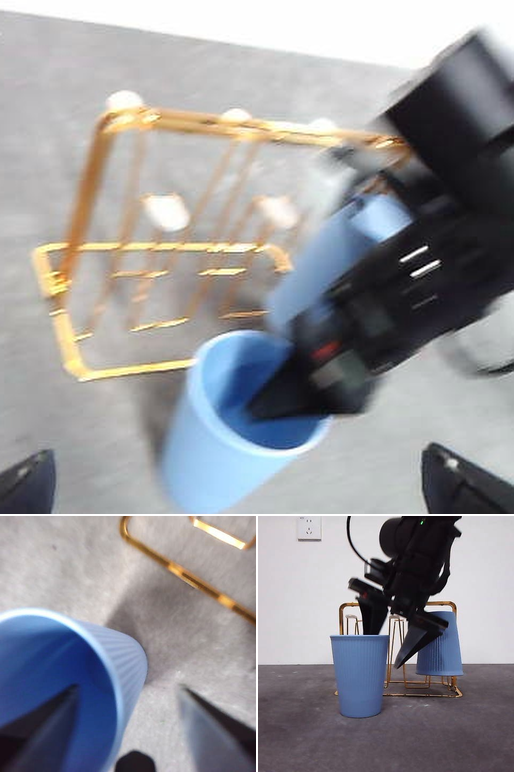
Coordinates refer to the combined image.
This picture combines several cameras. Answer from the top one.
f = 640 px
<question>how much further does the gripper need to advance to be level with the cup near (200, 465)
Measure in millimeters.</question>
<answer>195 mm</answer>
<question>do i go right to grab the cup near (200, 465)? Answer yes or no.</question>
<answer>No</answer>
